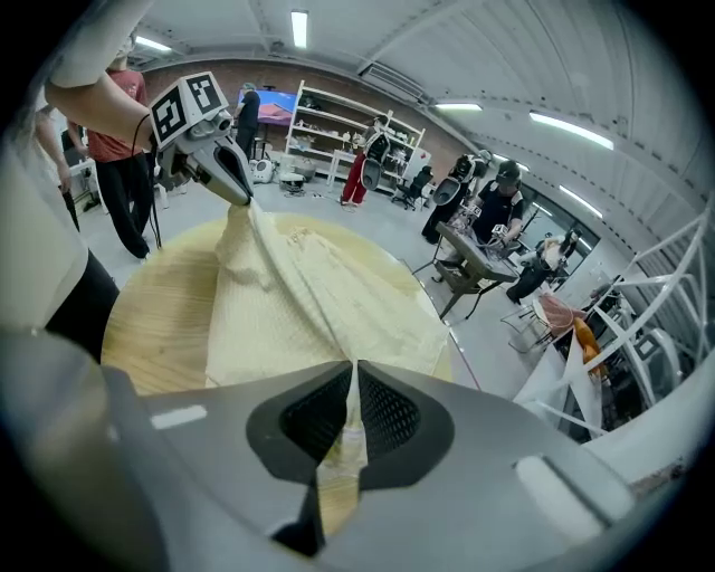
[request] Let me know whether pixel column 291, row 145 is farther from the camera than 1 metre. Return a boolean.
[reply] true
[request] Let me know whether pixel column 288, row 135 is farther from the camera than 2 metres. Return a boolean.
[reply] true
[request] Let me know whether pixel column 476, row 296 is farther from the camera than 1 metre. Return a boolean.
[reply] true
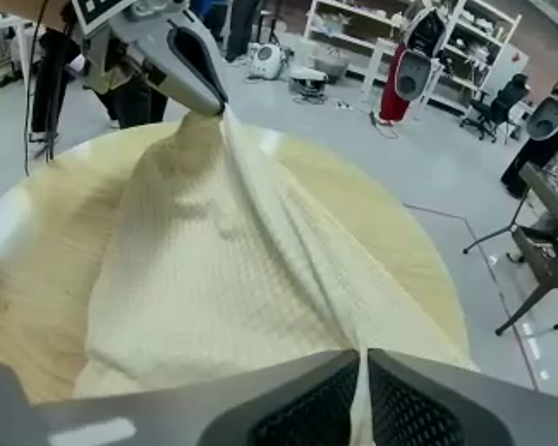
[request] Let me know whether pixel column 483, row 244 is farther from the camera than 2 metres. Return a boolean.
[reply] false
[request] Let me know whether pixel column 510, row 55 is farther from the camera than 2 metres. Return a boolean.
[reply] true
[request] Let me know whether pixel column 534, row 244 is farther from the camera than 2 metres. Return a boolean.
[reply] false
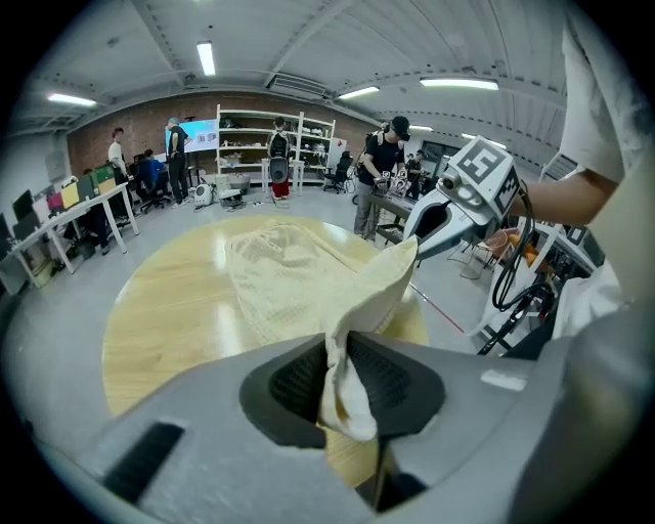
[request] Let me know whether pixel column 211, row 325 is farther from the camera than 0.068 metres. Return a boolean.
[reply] true
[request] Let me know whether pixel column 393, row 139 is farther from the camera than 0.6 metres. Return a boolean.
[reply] true
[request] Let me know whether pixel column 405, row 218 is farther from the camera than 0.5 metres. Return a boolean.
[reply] true
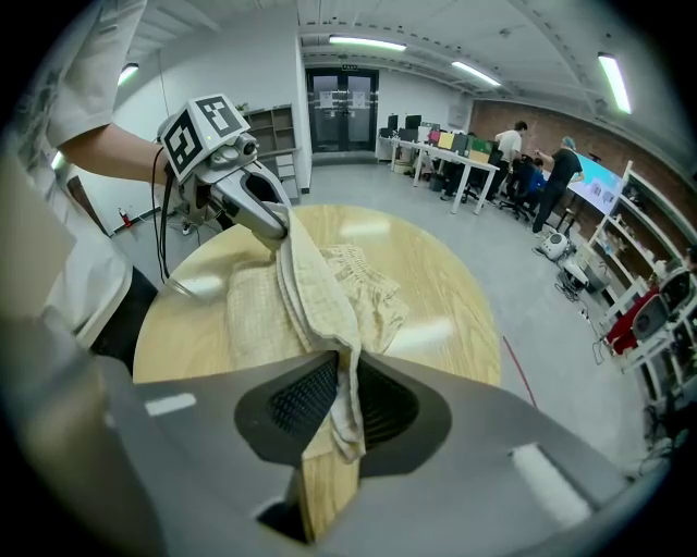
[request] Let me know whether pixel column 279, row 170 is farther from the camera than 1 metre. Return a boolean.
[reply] true
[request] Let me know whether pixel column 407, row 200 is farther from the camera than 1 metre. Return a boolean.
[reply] true
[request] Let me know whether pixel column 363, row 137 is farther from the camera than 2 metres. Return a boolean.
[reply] true
